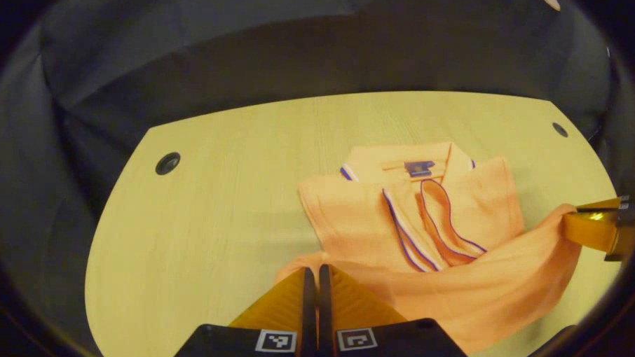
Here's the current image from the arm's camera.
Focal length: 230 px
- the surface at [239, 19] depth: 10.7 inches
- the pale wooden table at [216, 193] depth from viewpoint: 11.3 inches
